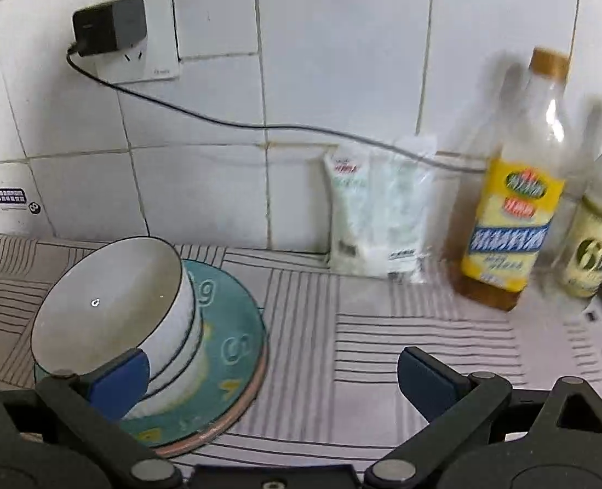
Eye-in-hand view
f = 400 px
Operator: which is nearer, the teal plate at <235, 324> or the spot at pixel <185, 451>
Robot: The spot at pixel <185, 451>.
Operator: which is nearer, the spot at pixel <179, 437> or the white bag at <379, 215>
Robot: The spot at pixel <179, 437>.
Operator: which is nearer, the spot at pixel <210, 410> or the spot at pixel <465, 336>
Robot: The spot at pixel <210, 410>.
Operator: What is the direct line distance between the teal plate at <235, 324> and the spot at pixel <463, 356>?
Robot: 8.0 inches.
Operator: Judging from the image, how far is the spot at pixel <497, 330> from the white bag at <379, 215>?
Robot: 6.4 inches.
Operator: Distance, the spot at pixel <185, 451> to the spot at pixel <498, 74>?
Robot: 16.3 inches.
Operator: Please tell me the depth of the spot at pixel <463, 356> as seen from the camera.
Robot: 13.2 inches.
